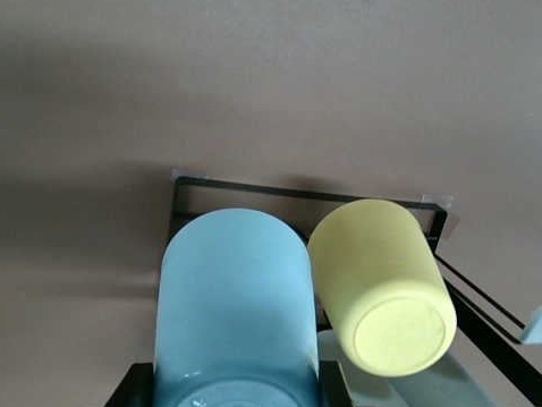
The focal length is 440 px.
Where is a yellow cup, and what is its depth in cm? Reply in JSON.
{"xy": [384, 285], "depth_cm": 20.6}
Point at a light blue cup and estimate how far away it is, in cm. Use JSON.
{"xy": [233, 341], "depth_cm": 13.9}
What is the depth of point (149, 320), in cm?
36.3
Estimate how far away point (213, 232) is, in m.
0.185
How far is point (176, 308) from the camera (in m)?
0.159
